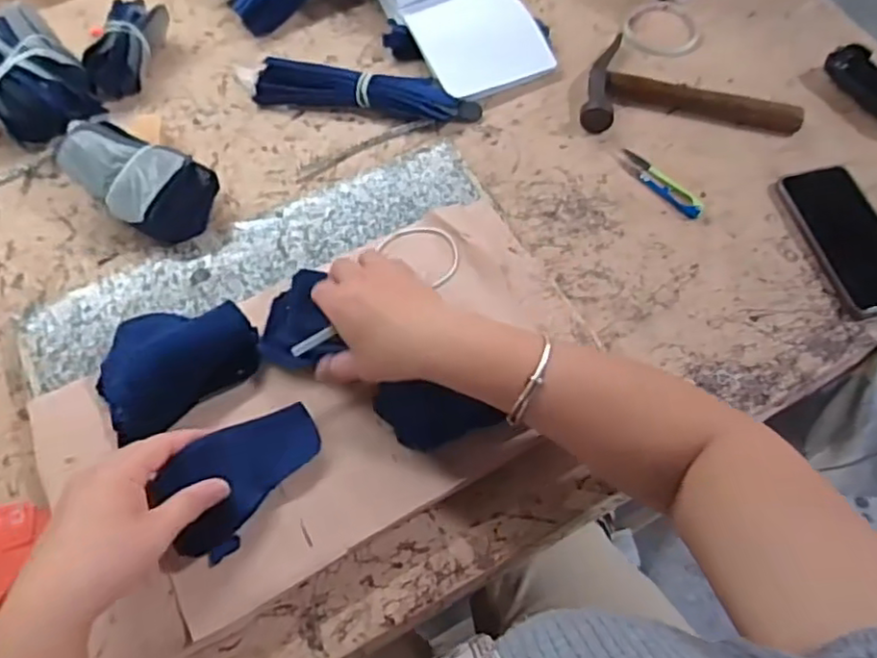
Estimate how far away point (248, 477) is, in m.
0.432
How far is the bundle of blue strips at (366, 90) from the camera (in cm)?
64.6
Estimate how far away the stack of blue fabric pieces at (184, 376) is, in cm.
49.0
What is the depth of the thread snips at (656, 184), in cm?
62.5
